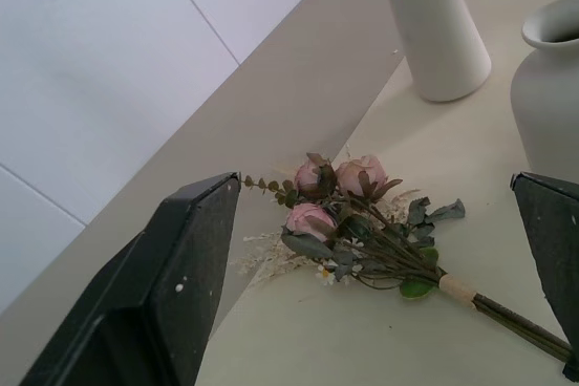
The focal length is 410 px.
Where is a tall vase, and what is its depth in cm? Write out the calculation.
Pixel: (444, 48)
Opposite edges: (401, 40), (468, 11)
Size in the image = sqrt((468 - 401)**2 + (40 - 11)**2) = 73 px
Physical size ~ 6.6 cm
Distance from the camera = focal length * physical size / size in the image = 410 * 6.6 / 73 = 37.1 cm
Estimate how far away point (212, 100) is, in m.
0.747
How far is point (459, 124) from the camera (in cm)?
39.4
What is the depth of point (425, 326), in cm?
27.6
